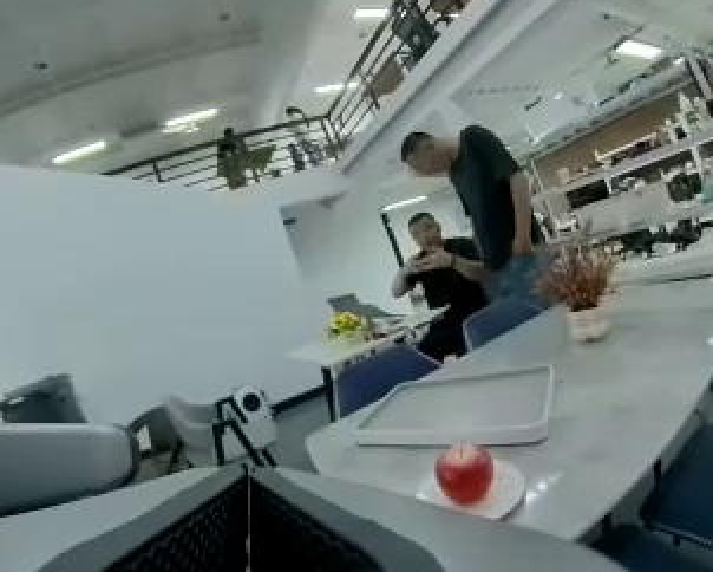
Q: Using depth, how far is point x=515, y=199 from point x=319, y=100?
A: 5.91 m.
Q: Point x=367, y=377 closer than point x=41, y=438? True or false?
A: False.
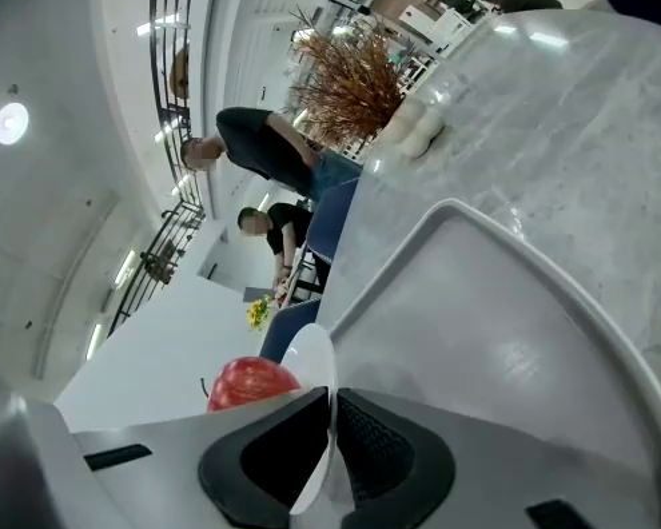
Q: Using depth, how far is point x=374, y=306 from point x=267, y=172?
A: 1.18 m.
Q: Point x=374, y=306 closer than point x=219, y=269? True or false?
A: True.
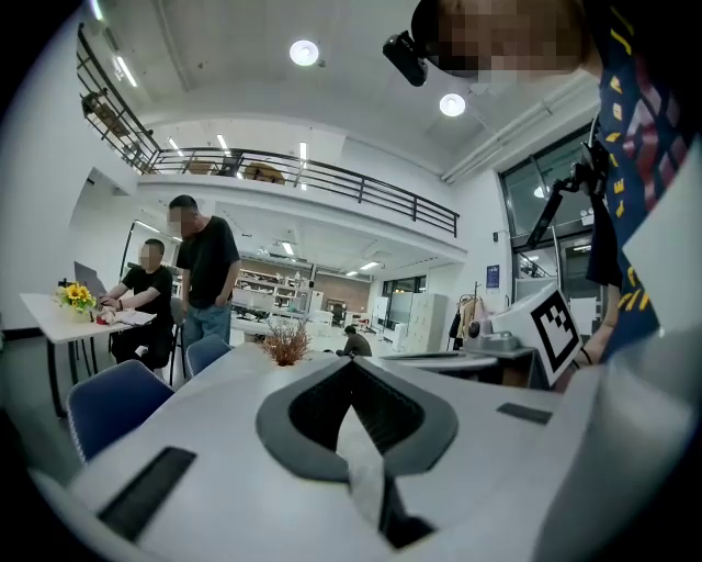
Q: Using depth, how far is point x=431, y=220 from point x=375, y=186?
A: 1.46 m.
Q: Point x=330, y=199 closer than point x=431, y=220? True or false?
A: True.
